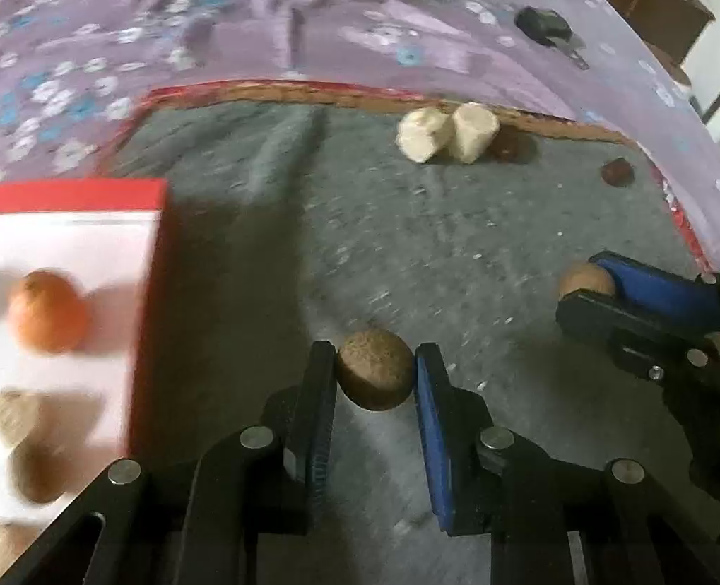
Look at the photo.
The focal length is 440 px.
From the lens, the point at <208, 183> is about 21.2 cm away.
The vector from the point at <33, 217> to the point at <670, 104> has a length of 57.0 cm.
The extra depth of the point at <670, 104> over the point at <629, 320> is 24.6 cm.
